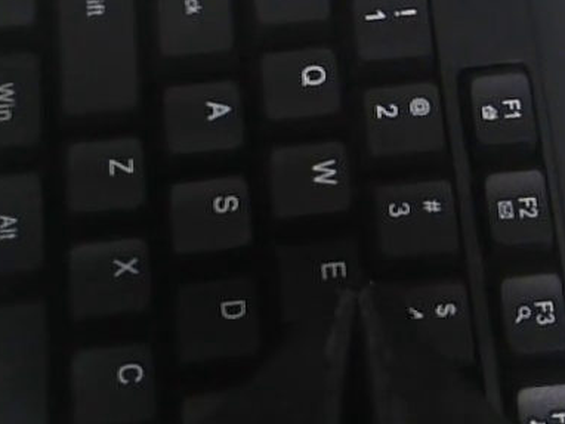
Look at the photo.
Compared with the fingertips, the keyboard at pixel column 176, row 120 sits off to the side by 33 mm to the left.
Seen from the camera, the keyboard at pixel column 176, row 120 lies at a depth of 138 mm.
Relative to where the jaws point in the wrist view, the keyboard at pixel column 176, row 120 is 34 mm up.
